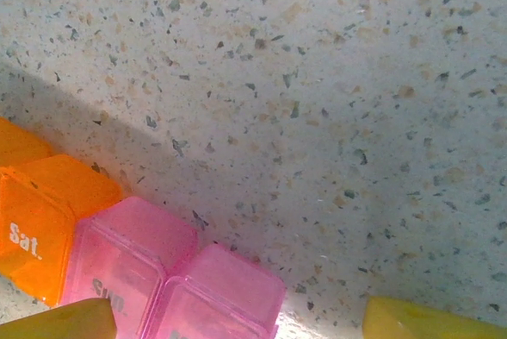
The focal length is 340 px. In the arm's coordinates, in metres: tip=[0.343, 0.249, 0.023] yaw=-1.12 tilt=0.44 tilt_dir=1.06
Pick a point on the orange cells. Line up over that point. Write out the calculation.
Orange cells: pixel (38, 212)
Spot straight below the gripper: (237, 314)
Gap right in the image: about -0.054 m
Gap up in the image: about 0.028 m
Image right, in the arm's axes = (cos(yaw), sin(yaw)) = (cos(-1.12), sin(-1.12)) = (0.436, -0.900)
Image up, in the arm's axes = (-sin(yaw), cos(yaw)) = (0.900, 0.436)
Move = gap right * image right + gap up * image up = -0.054 * (0.436, -0.900) + 0.028 * (0.900, 0.436) = (0.002, 0.061) m
New position = tip + move = (0.343, 0.249) + (0.002, 0.061) = (0.345, 0.310) m
Distance to move = sqrt(0.002^2 + 0.061^2) = 0.061 m
Lined up before moving (within 0.02 m)? 0.061 >= 0.02, so no
